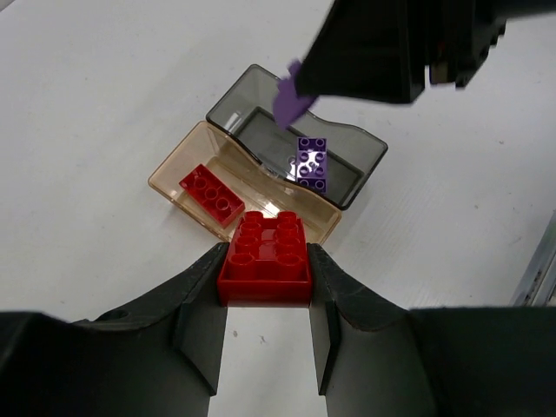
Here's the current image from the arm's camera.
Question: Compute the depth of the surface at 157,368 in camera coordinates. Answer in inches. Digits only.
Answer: 2.4

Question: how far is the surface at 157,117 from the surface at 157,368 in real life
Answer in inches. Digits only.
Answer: 14.9

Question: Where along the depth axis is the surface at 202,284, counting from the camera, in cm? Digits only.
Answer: 9.6

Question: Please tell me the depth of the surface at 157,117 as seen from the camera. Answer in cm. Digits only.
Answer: 39.3

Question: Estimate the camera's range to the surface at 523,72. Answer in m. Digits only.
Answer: 0.421

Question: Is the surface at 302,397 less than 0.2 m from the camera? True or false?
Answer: False.

